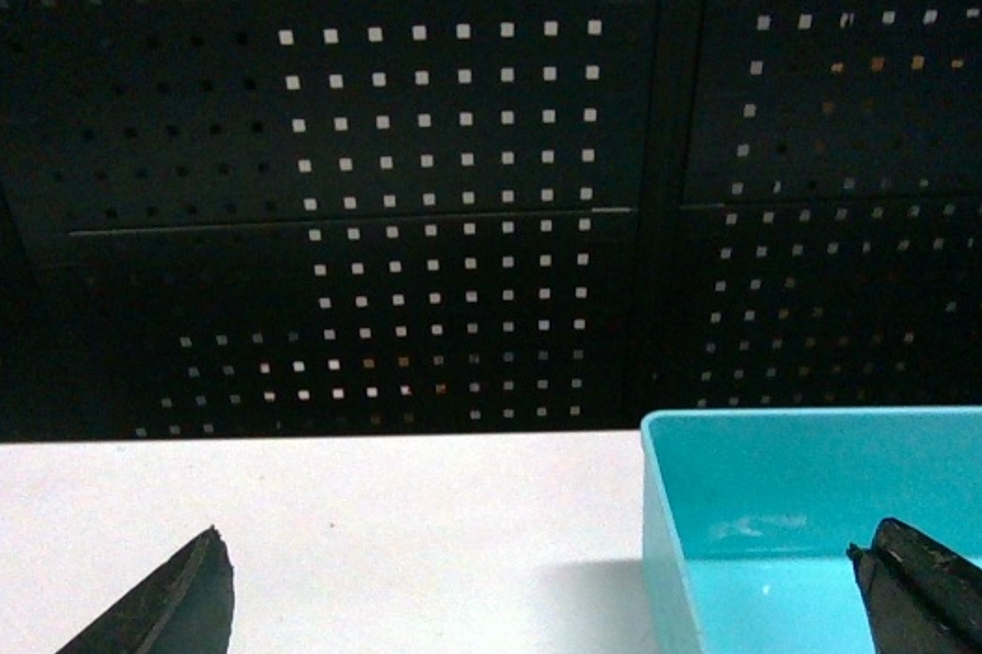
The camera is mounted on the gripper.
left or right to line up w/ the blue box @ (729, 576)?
right
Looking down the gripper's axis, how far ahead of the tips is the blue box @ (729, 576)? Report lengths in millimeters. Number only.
227
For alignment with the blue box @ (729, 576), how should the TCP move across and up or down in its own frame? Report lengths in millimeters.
right by 127 and down by 228
